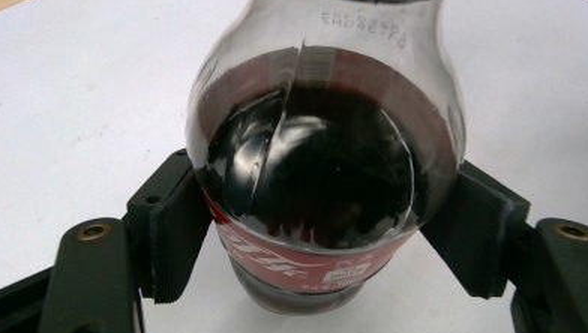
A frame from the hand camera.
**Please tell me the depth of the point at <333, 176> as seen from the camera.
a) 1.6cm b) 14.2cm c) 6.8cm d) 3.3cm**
c)

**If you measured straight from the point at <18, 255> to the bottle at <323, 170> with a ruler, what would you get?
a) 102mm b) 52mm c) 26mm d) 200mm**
d)

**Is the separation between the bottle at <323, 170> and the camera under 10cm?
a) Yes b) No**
a)

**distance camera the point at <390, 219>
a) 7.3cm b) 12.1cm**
a)

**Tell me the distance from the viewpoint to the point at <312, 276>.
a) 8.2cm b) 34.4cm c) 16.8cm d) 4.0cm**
a)

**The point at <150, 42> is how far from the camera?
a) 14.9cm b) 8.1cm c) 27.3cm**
c)

